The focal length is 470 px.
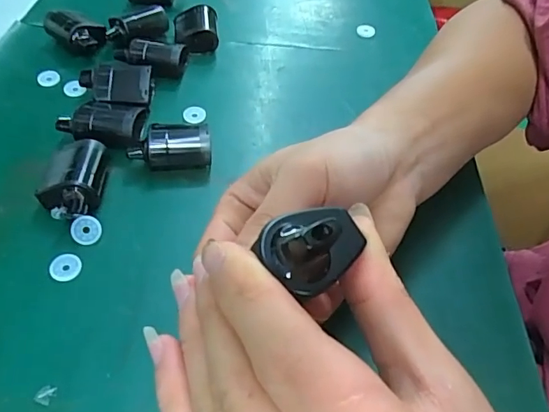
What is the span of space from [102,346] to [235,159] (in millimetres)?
156

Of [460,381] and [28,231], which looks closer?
[460,381]

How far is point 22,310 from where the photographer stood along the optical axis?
0.810ft

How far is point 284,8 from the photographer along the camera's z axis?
1.572ft

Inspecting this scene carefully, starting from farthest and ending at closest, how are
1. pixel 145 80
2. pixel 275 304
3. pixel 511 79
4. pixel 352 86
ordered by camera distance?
1. pixel 352 86
2. pixel 145 80
3. pixel 511 79
4. pixel 275 304

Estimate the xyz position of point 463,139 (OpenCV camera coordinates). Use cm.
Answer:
(11.0, -3.9, 28.2)

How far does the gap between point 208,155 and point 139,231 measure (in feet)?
0.222

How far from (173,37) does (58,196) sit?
0.218 m

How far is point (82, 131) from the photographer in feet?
1.057

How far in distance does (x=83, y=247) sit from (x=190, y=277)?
142mm

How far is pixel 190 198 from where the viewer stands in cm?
31.3

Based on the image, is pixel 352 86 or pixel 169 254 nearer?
pixel 169 254

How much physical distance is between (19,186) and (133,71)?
12.0 cm

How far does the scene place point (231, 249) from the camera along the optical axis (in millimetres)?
136

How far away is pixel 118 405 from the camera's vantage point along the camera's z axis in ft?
0.724

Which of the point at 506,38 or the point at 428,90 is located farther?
the point at 506,38

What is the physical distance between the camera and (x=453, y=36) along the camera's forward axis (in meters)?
0.329

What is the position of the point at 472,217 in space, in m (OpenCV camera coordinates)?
(0.124, 0.007, 0.304)

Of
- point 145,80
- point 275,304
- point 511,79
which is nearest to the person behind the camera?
point 275,304

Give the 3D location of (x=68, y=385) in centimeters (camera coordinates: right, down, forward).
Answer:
(-9.9, 8.6, 22.4)

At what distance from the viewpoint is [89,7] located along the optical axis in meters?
0.495

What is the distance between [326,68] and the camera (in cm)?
41.2

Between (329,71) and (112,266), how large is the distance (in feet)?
0.810
